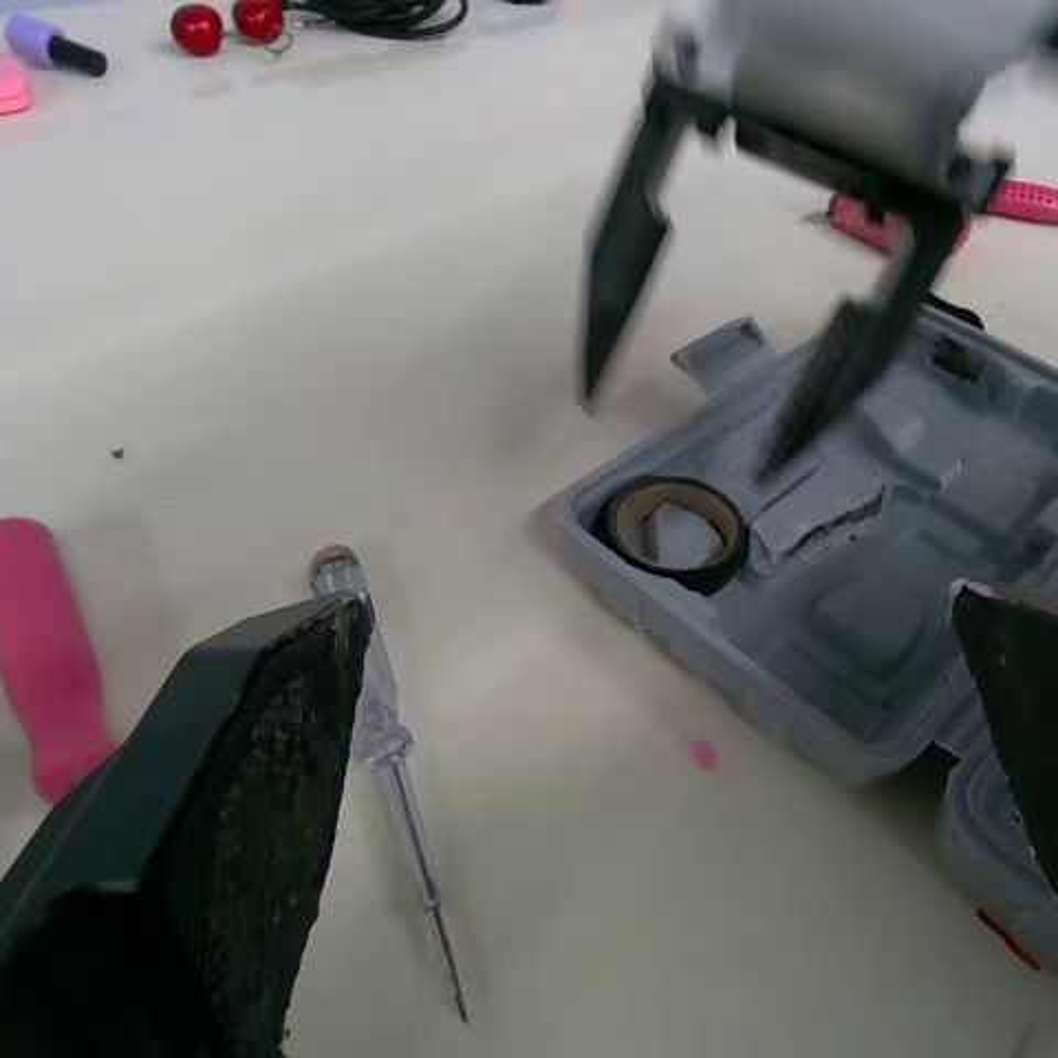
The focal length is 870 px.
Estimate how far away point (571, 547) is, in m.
0.242
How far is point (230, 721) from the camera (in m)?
0.065
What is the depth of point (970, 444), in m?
0.298
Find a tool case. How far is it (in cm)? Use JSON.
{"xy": [981, 463], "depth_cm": 29.1}
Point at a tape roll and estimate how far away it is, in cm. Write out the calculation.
Pixel: (633, 508)
Edge pixels: (609, 499), (745, 556)
Size in the image = √((745 - 609)² + (556 - 499)²) = 147 px
Real size ≈ 4.2 cm
Distance = focal length × real size / size in the image = 870 × 4.2 / 147 = 24.9 cm
